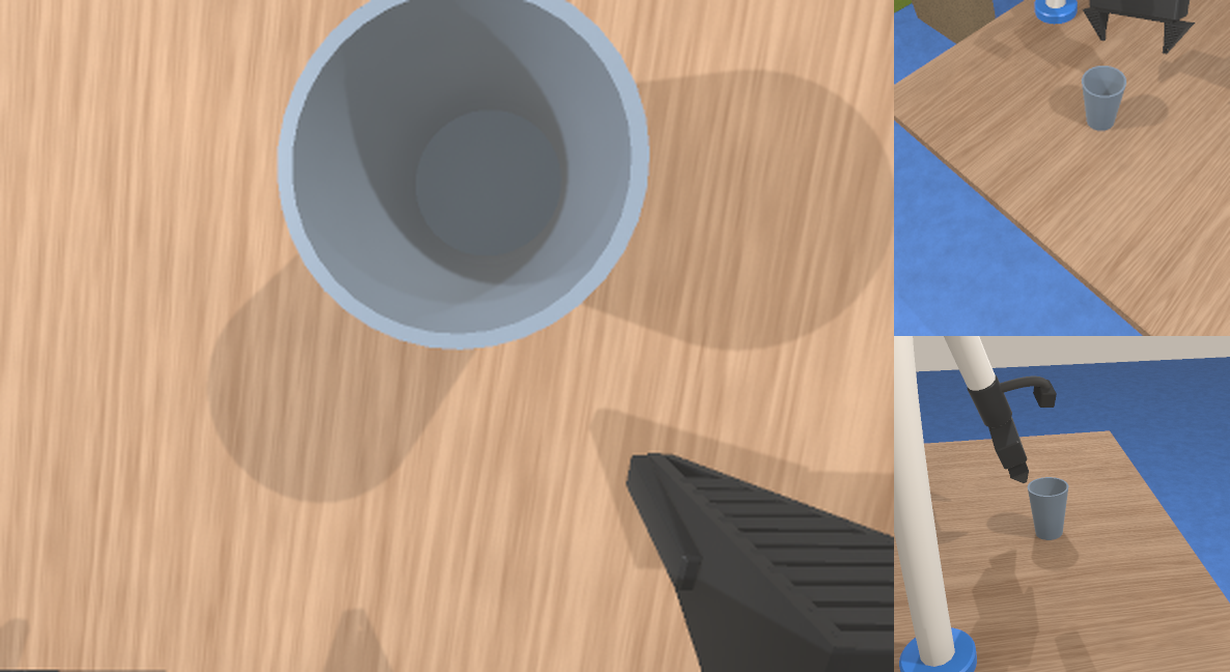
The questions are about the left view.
The real-world distance between the surface at <605, 629> and the cup seen at <464, 159> is approximately 5.8 inches.
The cup seen at <464, 159> is at a depth of 9.2 inches.
Measured in 3D, the distance from the surface at <424, 193> to the surface at <862, 247> is 4.7 inches.
Straight-line distance, the surface at <290, 632> to the surface at <512, 411>: 4.2 inches.
